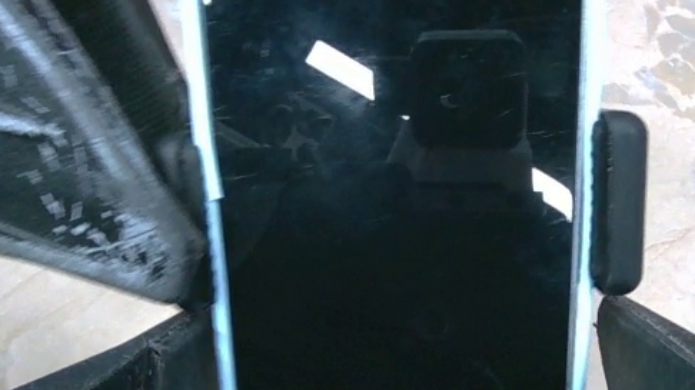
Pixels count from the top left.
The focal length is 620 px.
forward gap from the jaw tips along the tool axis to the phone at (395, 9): 2.2 cm
